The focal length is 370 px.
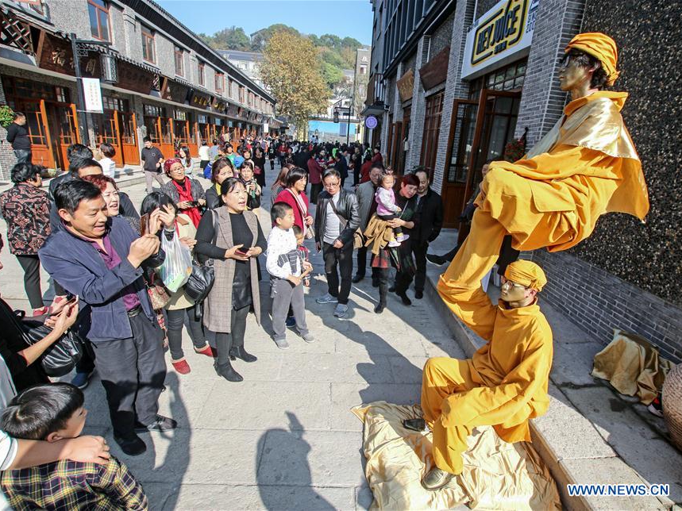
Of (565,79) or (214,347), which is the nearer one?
(565,79)

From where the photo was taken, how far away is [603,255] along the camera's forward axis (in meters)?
4.03

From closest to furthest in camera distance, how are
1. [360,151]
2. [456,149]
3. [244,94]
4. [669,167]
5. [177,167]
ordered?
[669,167] < [177,167] < [456,149] < [360,151] < [244,94]

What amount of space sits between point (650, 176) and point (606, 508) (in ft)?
9.53

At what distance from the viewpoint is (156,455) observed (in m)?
2.72

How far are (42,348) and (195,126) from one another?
87.4 feet

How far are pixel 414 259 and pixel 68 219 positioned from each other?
4.45 metres

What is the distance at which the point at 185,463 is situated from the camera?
2647mm

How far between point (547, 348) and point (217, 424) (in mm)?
2548

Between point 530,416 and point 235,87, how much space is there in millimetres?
37515

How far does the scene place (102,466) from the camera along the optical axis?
1.59 m

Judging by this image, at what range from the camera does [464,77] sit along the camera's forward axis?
8.22m

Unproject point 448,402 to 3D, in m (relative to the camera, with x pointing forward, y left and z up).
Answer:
(2.39, -0.70, -0.96)

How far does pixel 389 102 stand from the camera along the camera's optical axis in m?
19.3

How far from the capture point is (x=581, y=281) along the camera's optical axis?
434cm

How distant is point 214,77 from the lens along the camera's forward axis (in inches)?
1117

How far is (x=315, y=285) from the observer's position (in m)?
6.15

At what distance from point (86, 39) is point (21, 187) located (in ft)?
45.9

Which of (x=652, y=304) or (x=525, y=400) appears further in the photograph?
(x=652, y=304)

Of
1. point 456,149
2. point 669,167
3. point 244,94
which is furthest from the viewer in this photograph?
point 244,94

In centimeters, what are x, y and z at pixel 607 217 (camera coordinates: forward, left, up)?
(395, -284, 40)

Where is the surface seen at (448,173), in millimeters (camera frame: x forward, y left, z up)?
(8646, -2527, 1932)

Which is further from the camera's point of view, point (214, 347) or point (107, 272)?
point (214, 347)
